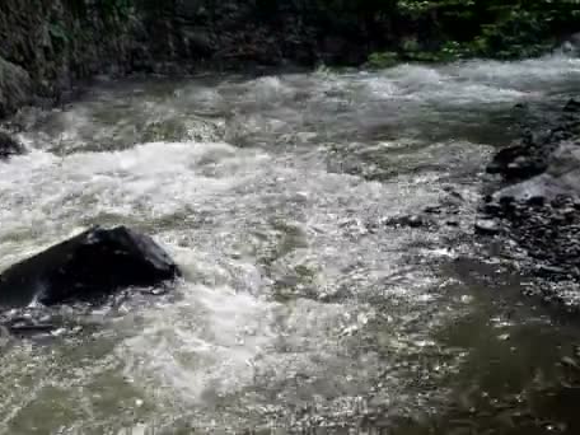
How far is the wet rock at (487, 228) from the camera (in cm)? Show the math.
Edges: (473, 225), (500, 228)
Actual size ≈ 23.2 cm
Size in pixels = sqrt((500 - 473)^2 + (228 - 225)^2) = 27 px
Focal length ≈ 750 px
Distance = focal length * actual size / size in pixels = 750 * 23.2 / 27 = 644.4 cm
